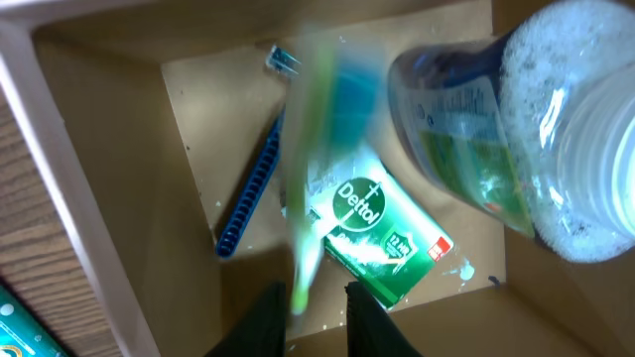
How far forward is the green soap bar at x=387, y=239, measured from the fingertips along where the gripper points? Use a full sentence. Counting only the direction the gripper points, the green soap bar at x=387, y=239 is ahead of the jaw tips by 6.9 cm.
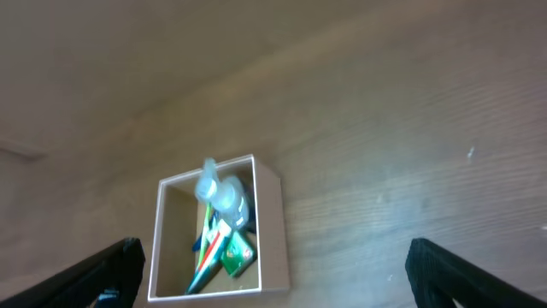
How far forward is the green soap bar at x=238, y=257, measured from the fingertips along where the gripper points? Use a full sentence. Counting only the direction the gripper points, the green soap bar at x=238, y=257 is ahead of the jaw tips by 26.7 cm.
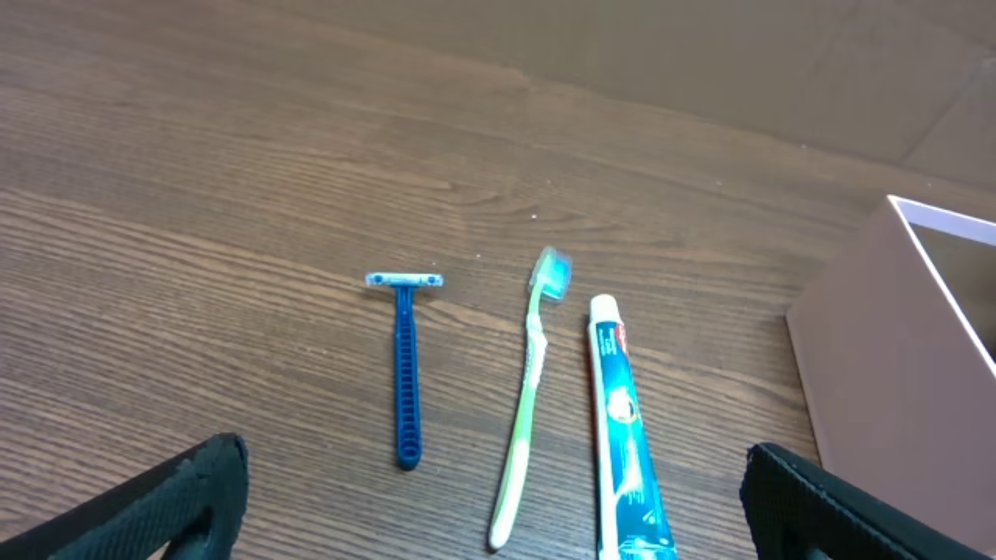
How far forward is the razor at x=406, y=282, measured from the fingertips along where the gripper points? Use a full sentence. Counting only the direction the gripper points, the razor at x=406, y=282 is ahead of the jaw tips by 19.1 cm.
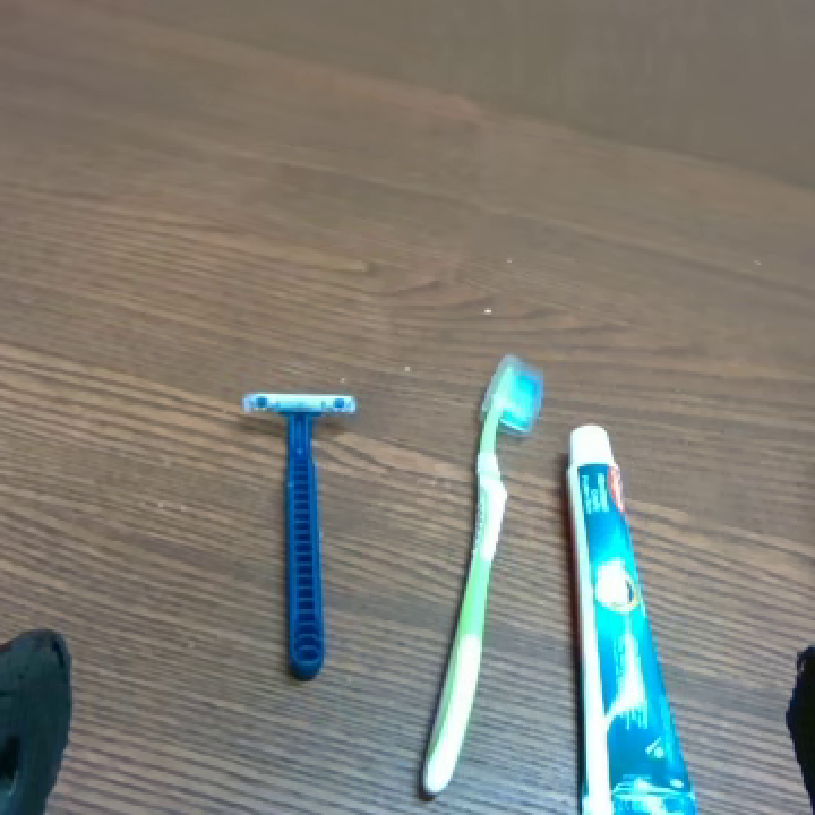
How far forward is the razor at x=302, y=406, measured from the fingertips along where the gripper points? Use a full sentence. Counting only the direction the gripper points, the razor at x=302, y=406 is ahead of the jaw tips by 19.2 cm.
